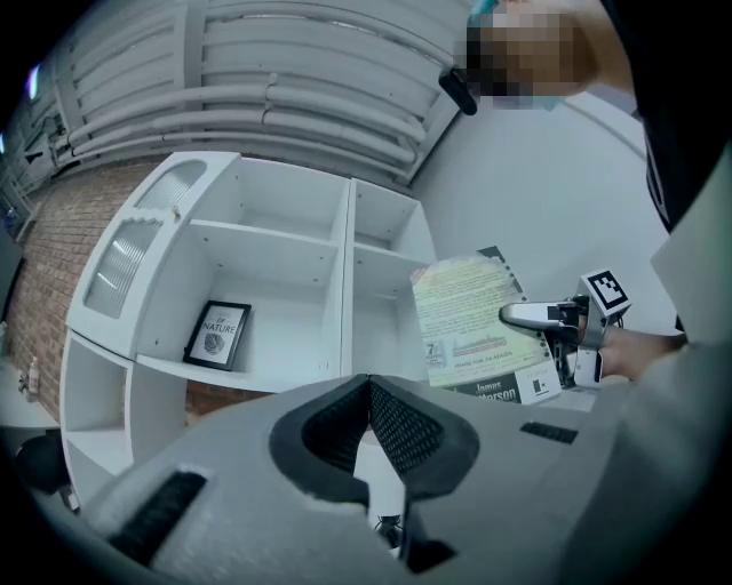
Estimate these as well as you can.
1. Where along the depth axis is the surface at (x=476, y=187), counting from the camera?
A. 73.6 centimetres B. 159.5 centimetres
A
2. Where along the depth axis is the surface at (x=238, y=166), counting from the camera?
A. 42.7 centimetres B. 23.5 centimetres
A
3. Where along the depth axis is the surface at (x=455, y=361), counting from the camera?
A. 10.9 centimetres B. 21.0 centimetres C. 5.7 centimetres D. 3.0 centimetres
B
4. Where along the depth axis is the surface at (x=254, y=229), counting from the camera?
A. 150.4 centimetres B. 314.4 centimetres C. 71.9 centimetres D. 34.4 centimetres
D
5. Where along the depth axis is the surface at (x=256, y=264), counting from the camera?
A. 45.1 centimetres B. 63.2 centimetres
A
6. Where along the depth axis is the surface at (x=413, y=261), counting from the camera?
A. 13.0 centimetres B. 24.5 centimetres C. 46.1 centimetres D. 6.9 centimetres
C
